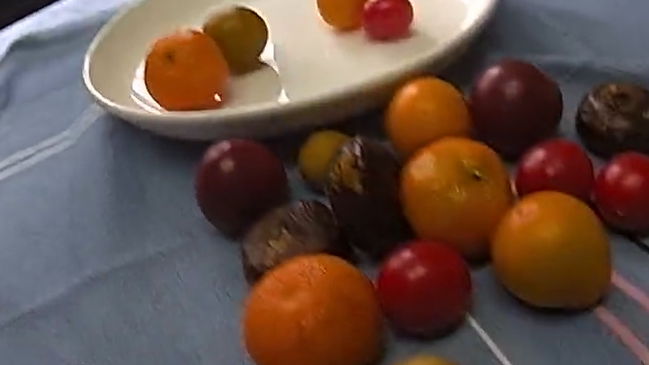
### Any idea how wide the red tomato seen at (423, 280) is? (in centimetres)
3.0 centimetres

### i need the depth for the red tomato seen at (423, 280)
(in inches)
7.3 inches

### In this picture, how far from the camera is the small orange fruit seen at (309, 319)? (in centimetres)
17.2 centimetres

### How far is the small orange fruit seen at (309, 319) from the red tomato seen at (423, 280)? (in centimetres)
3.8 centimetres

